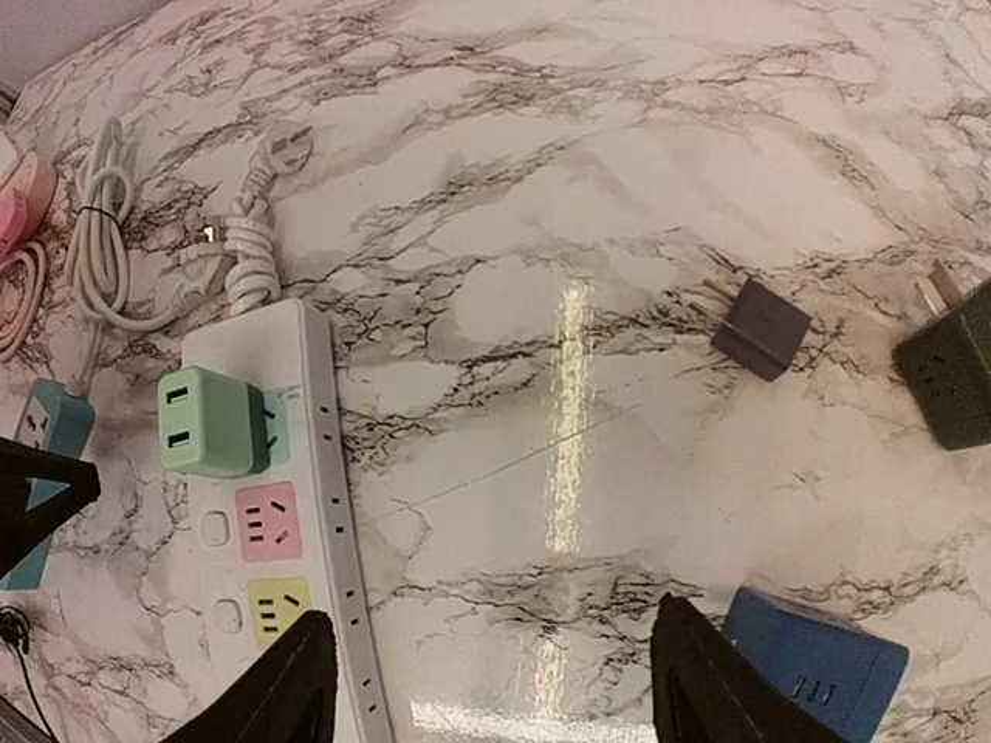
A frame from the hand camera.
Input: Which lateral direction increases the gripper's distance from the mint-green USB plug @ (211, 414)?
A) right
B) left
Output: A
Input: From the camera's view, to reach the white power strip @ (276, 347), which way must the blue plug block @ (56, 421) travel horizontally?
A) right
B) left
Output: A
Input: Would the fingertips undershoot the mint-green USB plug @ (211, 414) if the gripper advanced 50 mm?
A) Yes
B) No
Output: A
